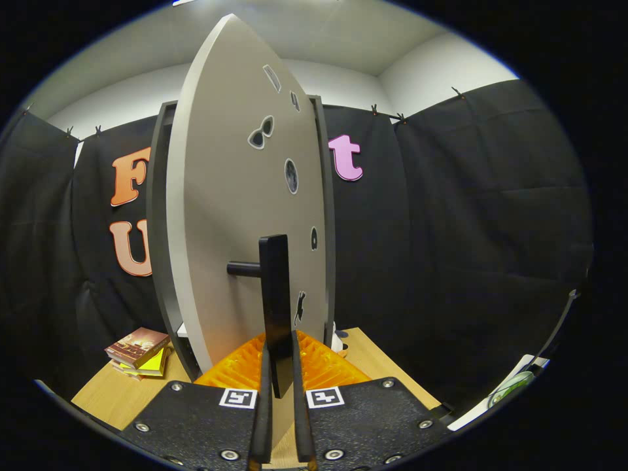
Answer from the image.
Input: Do you think point column 152, row 146 or point column 376, row 205 is closer to the camera?
Output: point column 152, row 146
Input: Looking at this photo, what's the depth of point column 390, row 373? A rough figure will do.
Output: about 489 mm
Input: What's the distance from my viewpoint to point column 434, row 218? A rough figure will do.
Output: about 971 mm
